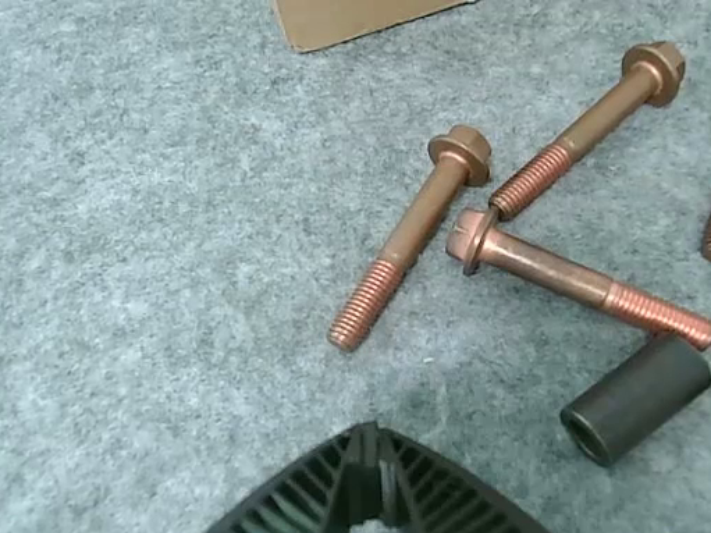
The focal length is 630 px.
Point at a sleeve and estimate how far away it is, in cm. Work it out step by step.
Location: (636, 397)
Endpoints: (578, 446), (694, 349)
Apparent size = √((694 − 578)² + (446 − 349)²) = 151 px
True size ≈ 3.7 cm
Depth = focal length × true size / apparent size = 630 × 3.7 / 151 = 15.4 cm
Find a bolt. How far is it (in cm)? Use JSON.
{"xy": [412, 237], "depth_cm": 17.9}
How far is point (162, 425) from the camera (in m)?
0.17
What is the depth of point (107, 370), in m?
0.18
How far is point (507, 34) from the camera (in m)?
0.22
